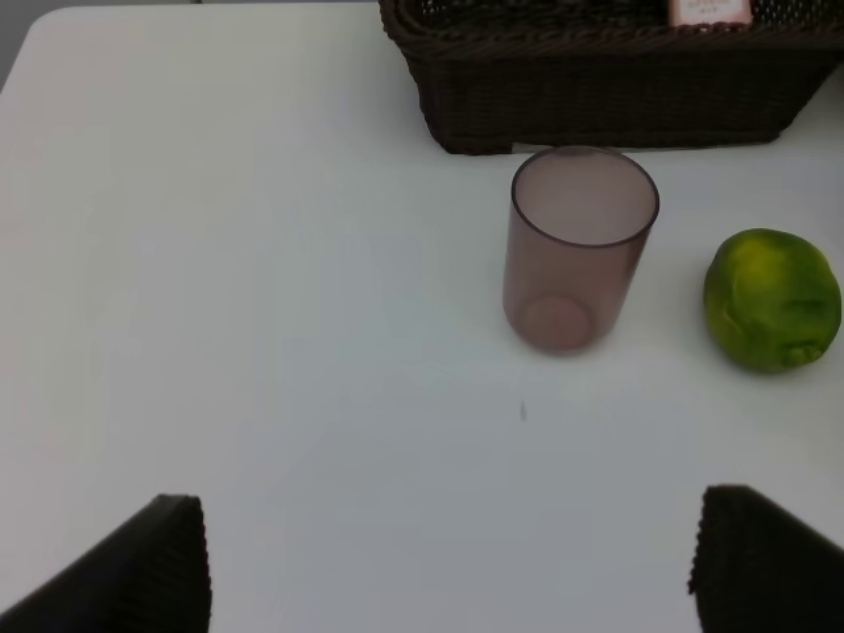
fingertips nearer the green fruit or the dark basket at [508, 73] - The green fruit
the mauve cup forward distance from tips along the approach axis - 0.28 m
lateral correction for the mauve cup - Right
